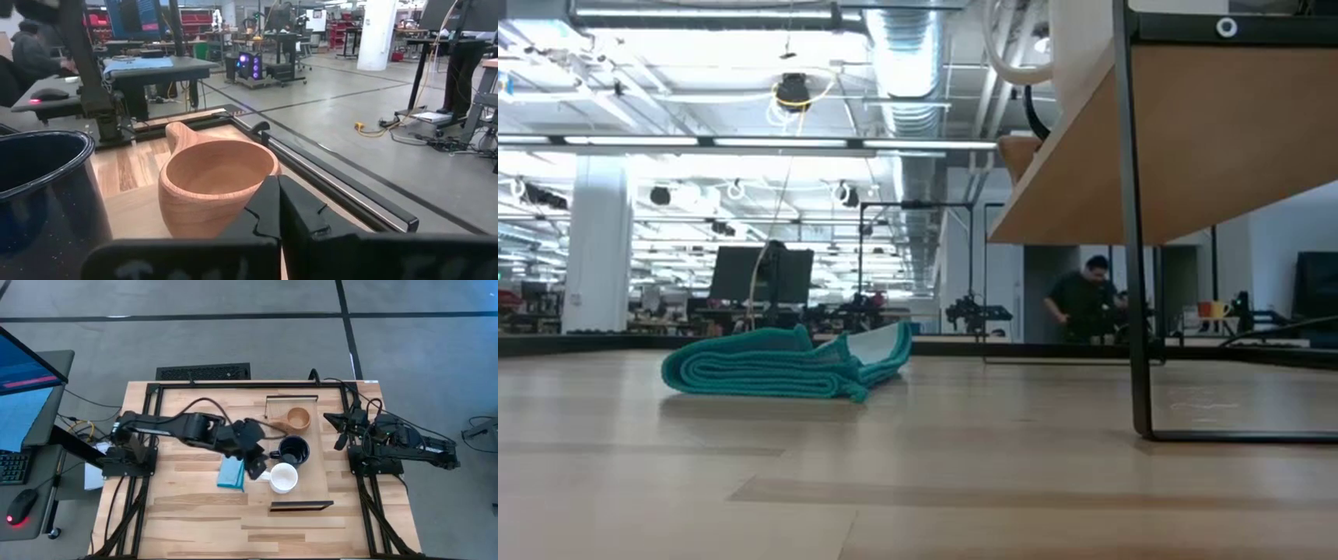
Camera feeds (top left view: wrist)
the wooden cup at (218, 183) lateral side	Left
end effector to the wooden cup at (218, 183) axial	10.1 cm
